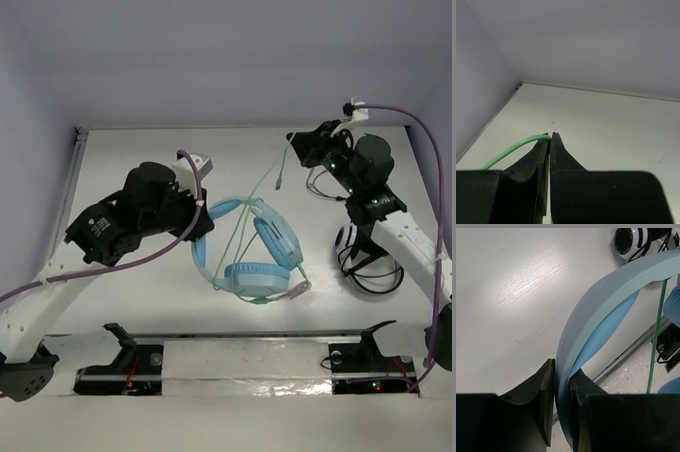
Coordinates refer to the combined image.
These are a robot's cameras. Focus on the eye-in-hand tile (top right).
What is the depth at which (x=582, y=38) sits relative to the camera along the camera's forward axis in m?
0.542

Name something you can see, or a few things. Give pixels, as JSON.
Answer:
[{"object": "thin green cable", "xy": [514, 147]}]

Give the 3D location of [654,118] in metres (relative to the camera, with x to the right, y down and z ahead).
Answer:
(0.237, 0.017, 0.518)

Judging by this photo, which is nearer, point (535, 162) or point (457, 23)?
point (535, 162)

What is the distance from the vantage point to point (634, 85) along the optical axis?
586mm

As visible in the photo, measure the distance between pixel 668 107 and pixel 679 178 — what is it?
0.652 feet

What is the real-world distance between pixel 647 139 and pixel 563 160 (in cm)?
45.0

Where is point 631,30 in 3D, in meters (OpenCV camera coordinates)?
(0.152, -0.196, 0.452)

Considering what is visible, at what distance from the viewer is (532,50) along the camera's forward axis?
27.48 inches

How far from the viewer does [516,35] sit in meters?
0.672

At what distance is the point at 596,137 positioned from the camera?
0.543m

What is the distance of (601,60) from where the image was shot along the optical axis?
573mm

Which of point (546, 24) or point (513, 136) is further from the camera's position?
point (513, 136)

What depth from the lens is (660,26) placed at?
0.413 meters

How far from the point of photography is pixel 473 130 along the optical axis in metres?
0.788

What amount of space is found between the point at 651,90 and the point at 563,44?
0.306 meters

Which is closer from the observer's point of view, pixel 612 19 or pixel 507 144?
pixel 612 19

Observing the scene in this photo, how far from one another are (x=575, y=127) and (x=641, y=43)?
11.84 inches
